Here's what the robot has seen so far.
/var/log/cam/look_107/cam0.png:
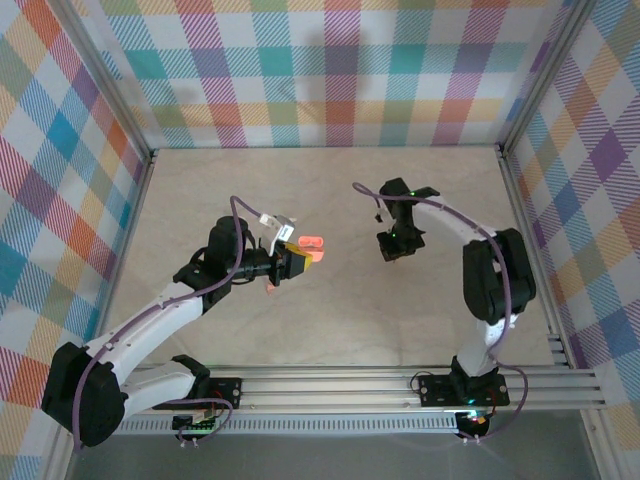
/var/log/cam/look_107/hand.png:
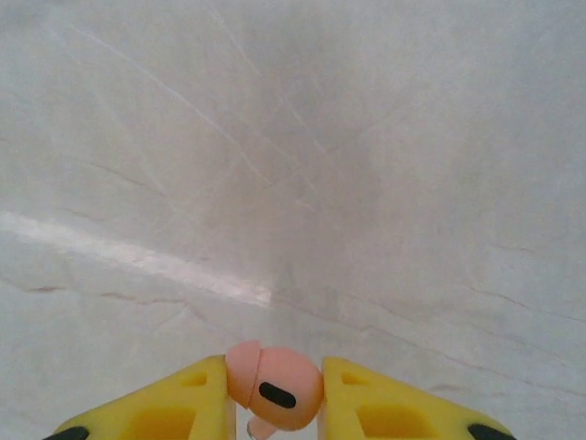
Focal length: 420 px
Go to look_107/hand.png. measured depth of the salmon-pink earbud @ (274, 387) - 3.2 in
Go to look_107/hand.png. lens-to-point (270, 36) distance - 4.2 in
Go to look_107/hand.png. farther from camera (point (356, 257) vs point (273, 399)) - Point (356, 257)
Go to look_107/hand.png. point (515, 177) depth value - 4.8 in
